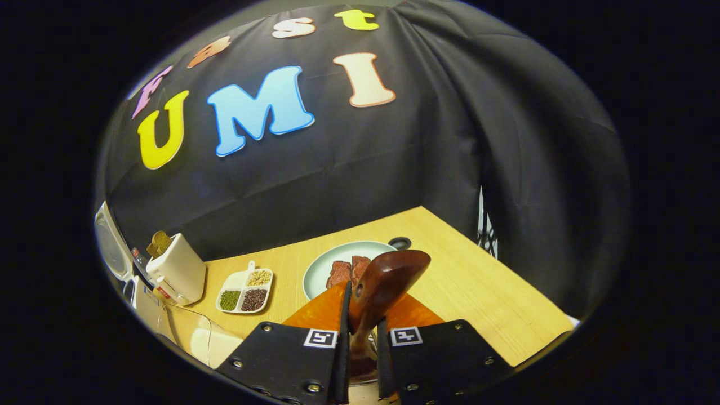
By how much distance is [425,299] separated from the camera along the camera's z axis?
24.1cm

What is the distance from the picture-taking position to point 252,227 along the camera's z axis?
0.526m

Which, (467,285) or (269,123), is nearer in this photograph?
(467,285)

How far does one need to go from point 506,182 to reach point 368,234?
19.61 inches

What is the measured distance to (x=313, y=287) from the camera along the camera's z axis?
0.299 meters

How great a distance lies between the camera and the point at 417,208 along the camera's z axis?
55.0 cm

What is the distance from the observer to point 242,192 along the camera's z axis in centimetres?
49.1

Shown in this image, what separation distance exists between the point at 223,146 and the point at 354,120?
0.437m

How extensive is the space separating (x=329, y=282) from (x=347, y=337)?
0.847ft

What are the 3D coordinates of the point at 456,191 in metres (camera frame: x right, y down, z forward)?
(0.353, -0.048, 0.602)

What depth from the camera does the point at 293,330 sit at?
61 mm

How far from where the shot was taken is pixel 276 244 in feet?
1.850

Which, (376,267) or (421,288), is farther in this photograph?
(421,288)

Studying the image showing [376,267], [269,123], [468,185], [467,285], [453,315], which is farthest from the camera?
[468,185]

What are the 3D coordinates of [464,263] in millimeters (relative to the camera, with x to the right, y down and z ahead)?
(201, 133, 290)

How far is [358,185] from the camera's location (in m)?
0.582

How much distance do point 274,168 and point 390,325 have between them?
55.0 centimetres

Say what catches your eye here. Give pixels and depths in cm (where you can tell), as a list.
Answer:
- toaster (177, 270)
- pale wooden worktop (478, 292): 21.7 cm
- wooden spoon (388, 275): 6.8 cm
- wire chopstick holder (372, 341)
